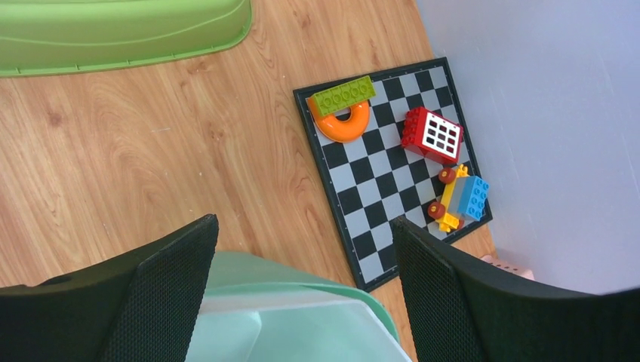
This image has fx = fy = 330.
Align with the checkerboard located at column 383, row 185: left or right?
Right
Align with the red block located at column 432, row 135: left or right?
Right
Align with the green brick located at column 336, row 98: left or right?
Right
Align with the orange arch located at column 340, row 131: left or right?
Right
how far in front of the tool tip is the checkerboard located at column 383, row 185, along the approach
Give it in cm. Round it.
Approx. 24 centimeters
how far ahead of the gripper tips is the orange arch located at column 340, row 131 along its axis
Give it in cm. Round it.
Approx. 27 centimeters
